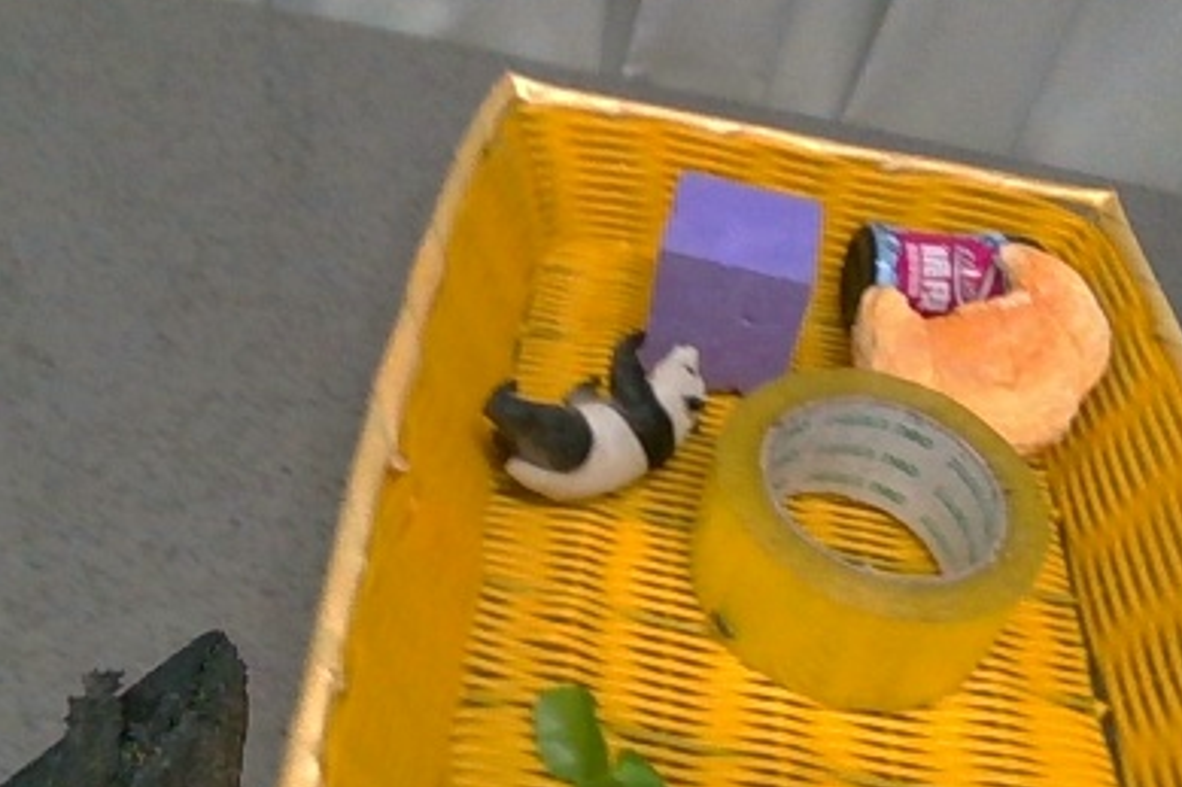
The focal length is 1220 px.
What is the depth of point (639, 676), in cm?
38.1
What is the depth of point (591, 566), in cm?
40.6
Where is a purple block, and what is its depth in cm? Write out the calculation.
Pixel: (739, 244)
Endpoints: (709, 387), (756, 189)
Size in the image = sqrt((756 - 709)^2 + (387 - 189)^2) = 204 px
Physical size ≈ 7.9 cm
Distance = focal length * physical size / size in the image = 1220 * 7.9 / 204 = 47.2 cm
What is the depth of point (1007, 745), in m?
0.389
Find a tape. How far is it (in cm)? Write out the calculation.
Pixel: (855, 636)
Endpoints: (713, 466), (1007, 613)
Size in the image = sqrt((1007 - 713)^2 + (613 - 466)^2) = 329 px
Physical size ≈ 10.0 cm
Distance = focal length * physical size / size in the image = 1220 * 10.0 / 329 = 37.1 cm
